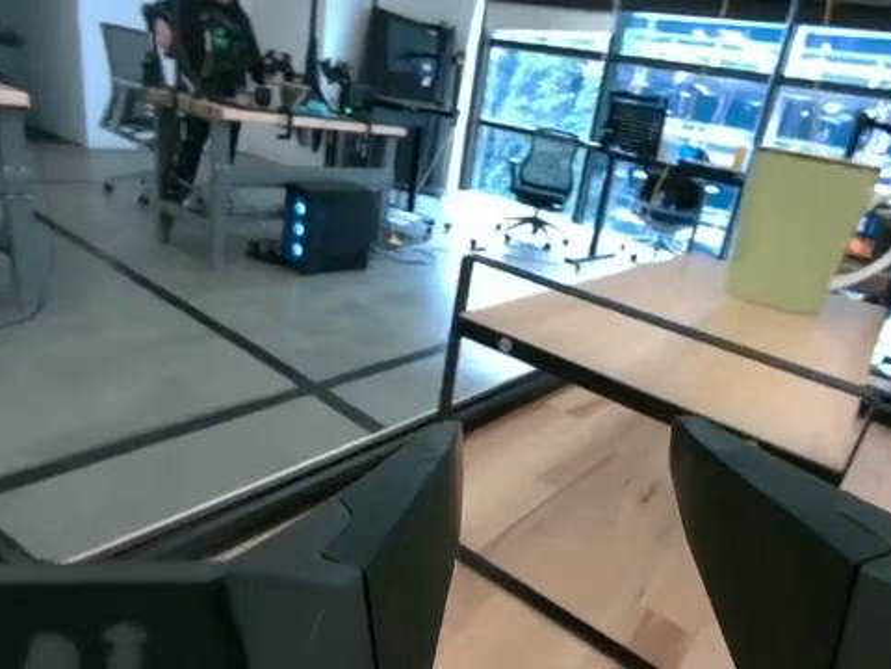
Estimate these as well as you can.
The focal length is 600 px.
Query: The green mug located at column 810, row 196: how do the jaws need to move on all three axes to get there (m)? Round it. Return JSON. Count right and down and forward as positive.
Result: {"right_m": 0.21, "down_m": 0.00, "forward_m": 0.36}
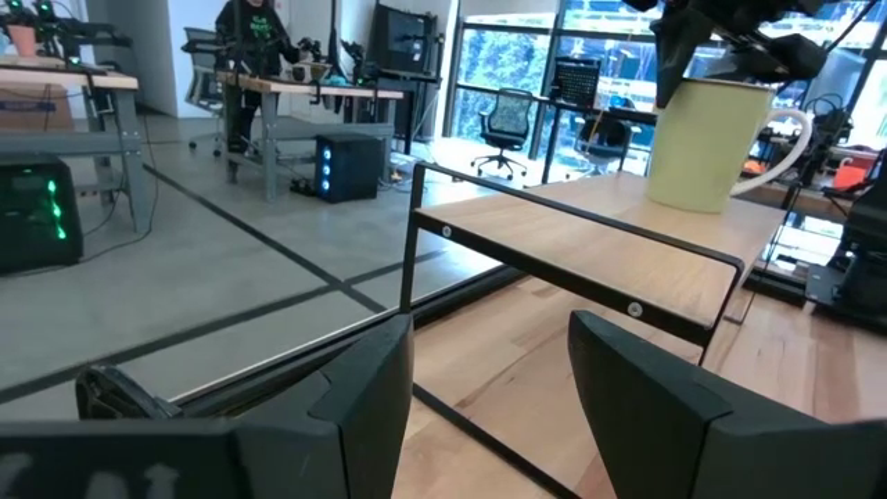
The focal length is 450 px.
Query: The green mug located at column 715, row 115: how do the jaws need to move on all three axes to get there (m)? Round it. Return JSON. Count right and down and forward as positive.
Result: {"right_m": 0.24, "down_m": -0.03, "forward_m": 0.34}
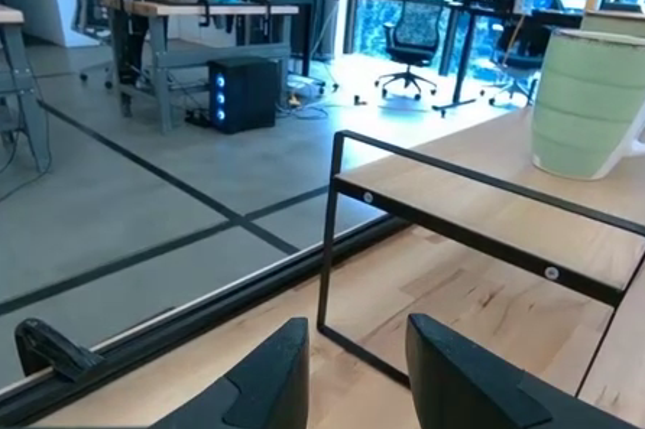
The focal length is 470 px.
Query: The green mug located at column 608, row 81: how do the jaws need to move on all three axes to get there (m)? Round it. Return JSON. Count right and down and forward as positive.
Result: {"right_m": 0.20, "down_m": -0.06, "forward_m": 0.26}
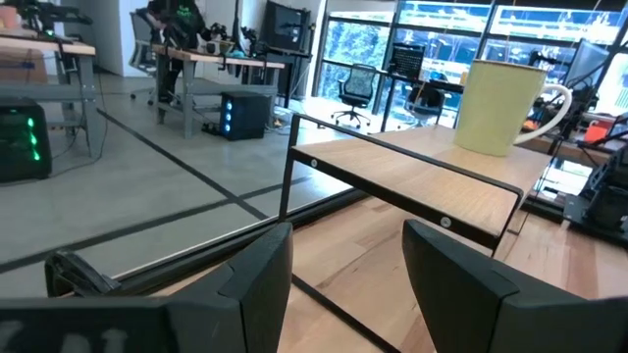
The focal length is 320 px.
Query: The green mug located at column 504, row 86: how do the jaws need to move on all three axes to get there (m)? Round it. Return JSON. Positive means right and down and forward.
Result: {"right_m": 0.24, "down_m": -0.03, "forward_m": 0.34}
